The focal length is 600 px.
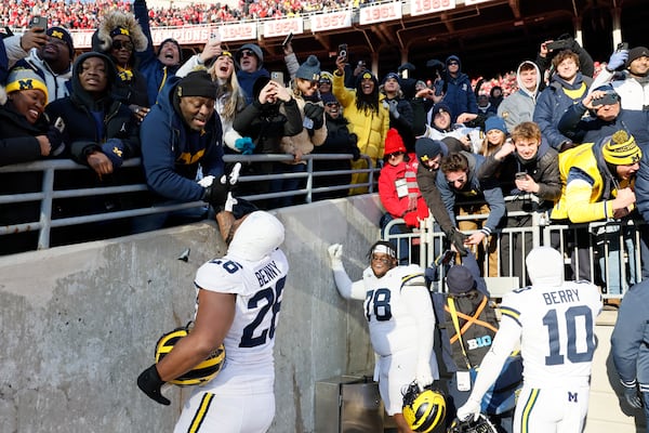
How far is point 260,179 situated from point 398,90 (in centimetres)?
356

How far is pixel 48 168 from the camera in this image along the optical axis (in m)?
3.60

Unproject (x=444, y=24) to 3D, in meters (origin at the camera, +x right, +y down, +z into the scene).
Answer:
(5.11, -8.20, 25.59)

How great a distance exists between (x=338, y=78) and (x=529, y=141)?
254cm

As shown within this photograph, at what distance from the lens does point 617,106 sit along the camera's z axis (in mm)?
6020

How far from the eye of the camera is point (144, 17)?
21.4 ft

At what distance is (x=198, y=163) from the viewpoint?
467 centimetres

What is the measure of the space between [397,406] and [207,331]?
11.4ft

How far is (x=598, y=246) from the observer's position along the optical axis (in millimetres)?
6113

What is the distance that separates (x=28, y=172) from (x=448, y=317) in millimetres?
4126

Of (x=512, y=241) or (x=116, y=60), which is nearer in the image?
(x=116, y=60)

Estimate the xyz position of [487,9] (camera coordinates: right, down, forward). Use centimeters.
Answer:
(655, -834, 2411)

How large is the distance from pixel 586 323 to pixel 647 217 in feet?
4.19

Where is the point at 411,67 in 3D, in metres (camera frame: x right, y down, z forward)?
(1.46, -2.50, 10.06)

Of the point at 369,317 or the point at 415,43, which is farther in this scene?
the point at 415,43

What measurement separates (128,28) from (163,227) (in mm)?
2082

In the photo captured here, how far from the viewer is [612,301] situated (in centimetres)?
610

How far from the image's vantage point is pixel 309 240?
629 centimetres

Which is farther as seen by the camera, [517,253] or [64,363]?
[517,253]

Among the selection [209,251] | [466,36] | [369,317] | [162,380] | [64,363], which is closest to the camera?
[162,380]

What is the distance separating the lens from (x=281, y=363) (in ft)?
18.8

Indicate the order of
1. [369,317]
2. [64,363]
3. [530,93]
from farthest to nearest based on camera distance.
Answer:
[530,93]
[369,317]
[64,363]

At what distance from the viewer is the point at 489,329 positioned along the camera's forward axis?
6.01 m
